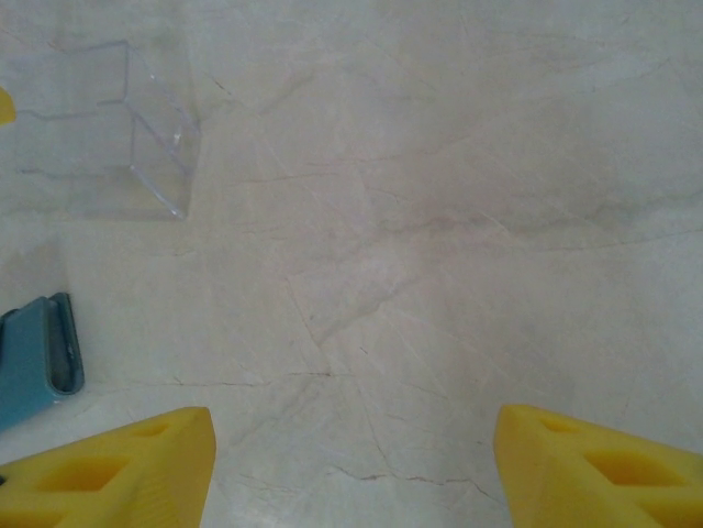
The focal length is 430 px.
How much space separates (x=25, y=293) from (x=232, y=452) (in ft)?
0.696

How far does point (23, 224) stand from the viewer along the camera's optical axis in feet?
1.095

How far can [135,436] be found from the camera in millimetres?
76

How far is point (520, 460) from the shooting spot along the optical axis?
8.0 cm

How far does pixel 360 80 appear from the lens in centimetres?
24.8

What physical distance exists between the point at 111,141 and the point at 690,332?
0.362m

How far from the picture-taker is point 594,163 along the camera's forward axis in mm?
197

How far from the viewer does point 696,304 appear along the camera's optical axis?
0.574 feet

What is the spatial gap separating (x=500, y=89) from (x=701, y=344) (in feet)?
0.475

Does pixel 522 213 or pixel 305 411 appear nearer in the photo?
pixel 522 213

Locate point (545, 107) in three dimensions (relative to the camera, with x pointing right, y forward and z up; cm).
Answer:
(9.7, 20.9, 7.7)

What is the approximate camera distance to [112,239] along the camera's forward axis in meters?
0.297

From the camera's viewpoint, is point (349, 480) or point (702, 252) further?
point (349, 480)

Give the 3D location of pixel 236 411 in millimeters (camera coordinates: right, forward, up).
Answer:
(-61, 241, -82)

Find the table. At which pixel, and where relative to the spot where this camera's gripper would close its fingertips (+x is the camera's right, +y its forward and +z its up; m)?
[439, 220], offset (0.046, 0.126, 0.058)

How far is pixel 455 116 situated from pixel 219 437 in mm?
218

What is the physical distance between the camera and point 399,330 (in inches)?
8.52
